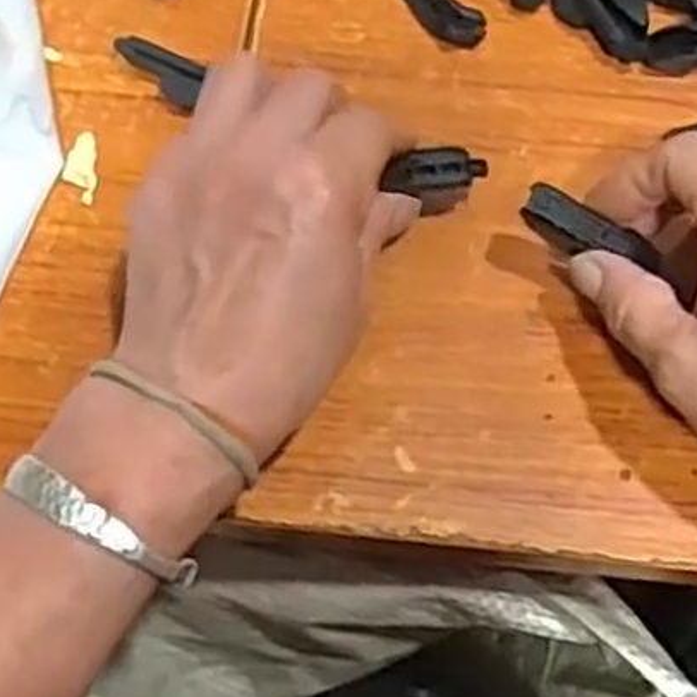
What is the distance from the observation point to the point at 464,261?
0.429 metres

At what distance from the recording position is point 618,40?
43.7 centimetres

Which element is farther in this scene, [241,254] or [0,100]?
[0,100]

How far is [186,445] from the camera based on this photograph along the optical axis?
34.1 cm

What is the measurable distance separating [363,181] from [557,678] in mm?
268

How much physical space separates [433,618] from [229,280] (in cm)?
20.4

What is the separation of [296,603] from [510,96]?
22.7cm

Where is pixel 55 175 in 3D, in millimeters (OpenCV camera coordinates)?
(-109, -65, 444)

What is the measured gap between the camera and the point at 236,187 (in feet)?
1.153

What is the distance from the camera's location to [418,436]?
40.7cm

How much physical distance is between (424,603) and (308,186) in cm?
20.4

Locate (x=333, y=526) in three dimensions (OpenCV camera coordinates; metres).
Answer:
(-0.004, 0.059, 0.399)

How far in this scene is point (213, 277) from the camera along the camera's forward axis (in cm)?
34.8

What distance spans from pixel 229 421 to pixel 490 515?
10.3 centimetres

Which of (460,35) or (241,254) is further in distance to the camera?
(460,35)

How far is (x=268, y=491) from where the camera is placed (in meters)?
0.401

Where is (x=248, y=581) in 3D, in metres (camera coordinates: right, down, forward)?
(-0.041, 0.097, 0.508)

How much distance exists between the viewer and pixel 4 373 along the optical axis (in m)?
0.429

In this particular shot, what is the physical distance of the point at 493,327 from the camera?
419mm

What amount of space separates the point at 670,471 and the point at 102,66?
0.888 ft
